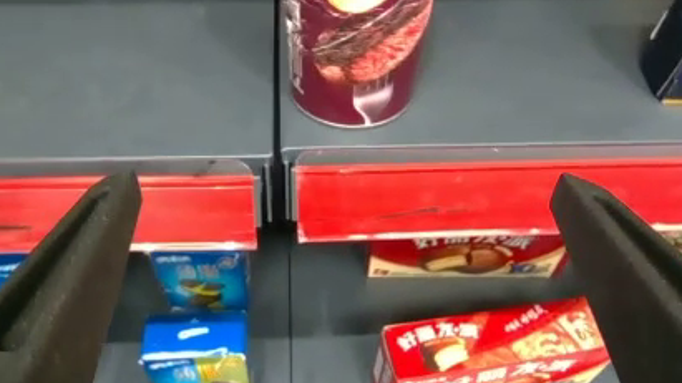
The surface at (123, 88) closer than 20 cm to the lens?
=> no
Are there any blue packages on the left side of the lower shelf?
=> Yes, there are blue packages on the left side of the lower shelf.
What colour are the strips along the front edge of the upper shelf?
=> The strips are red.
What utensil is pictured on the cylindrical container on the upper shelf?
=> A fork
